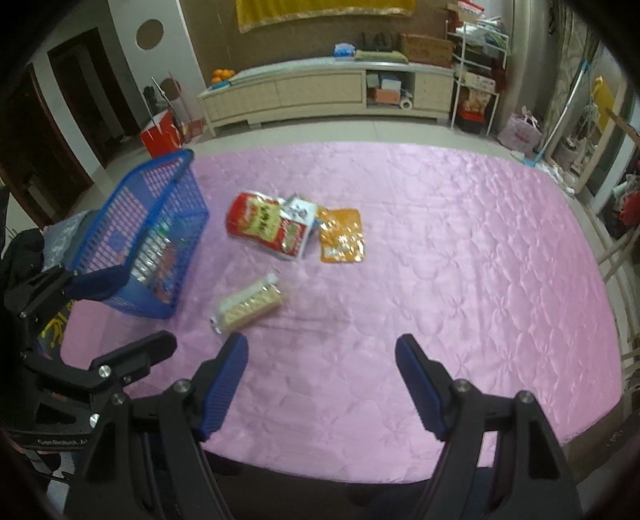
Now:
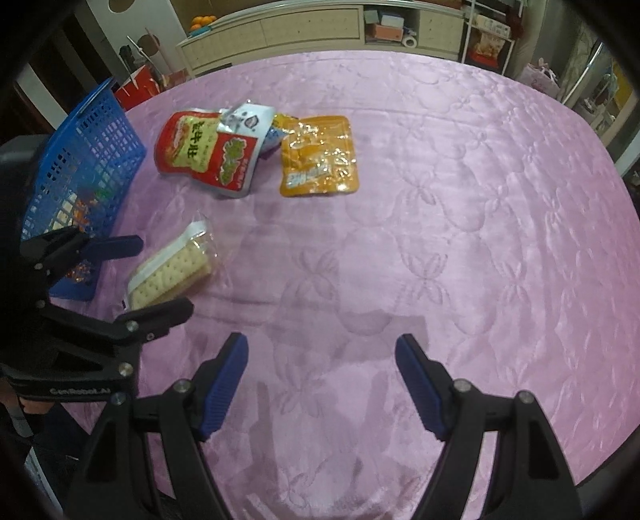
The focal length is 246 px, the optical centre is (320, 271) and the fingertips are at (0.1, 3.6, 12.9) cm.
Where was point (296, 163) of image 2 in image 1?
[329, 241]
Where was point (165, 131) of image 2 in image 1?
[235, 206]
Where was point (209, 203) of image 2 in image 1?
[274, 261]
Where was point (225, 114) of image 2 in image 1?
[283, 204]
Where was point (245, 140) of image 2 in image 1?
[299, 225]
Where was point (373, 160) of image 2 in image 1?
[373, 240]
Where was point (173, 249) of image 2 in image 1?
[256, 288]
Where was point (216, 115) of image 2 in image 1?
[276, 203]
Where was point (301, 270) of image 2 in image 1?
[336, 302]
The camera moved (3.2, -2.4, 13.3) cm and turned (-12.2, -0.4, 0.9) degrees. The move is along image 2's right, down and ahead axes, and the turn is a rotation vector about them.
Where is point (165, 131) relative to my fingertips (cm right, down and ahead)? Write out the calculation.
Same point in image 1: (235, 206)
Lens distortion: too large to triangulate
Depth ≈ 18.3 cm
Right of the camera ≈ -16.0 cm
Down from the camera ≈ -14.4 cm
Offset = (right, down, depth) - fingertips = (-16.0, -14.4, 18.3) - (0.1, 3.6, 12.9) = (-16.1, -18.0, 5.4) cm
Would the fingertips close on that exact spot? no
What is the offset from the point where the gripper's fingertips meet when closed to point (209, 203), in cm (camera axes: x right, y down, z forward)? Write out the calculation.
Same point in image 1: (274, 261)
Lens distortion: too large to triangulate
Depth ≈ 18.2 cm
Right of the camera ≈ -9.2 cm
Down from the camera ≈ -5.6 cm
Offset = (right, down, depth) - fingertips = (-9.2, -5.6, 18.2) - (0.1, 3.6, 12.9) = (-9.3, -9.2, 5.3) cm
Would the fingertips close on that exact spot? no
